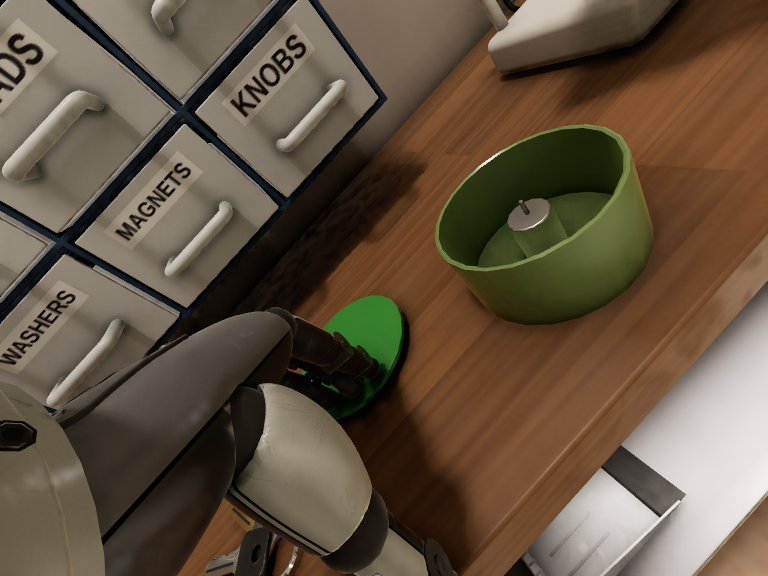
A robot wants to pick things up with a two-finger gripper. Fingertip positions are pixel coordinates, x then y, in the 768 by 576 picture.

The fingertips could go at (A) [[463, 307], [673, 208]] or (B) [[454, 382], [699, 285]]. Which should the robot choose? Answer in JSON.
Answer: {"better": "A", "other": "slips"}

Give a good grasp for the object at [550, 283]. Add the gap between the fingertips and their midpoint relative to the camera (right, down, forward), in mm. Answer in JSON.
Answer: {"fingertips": [[459, 282], [649, 184]], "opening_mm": 90, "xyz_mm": [75, -23, 163]}

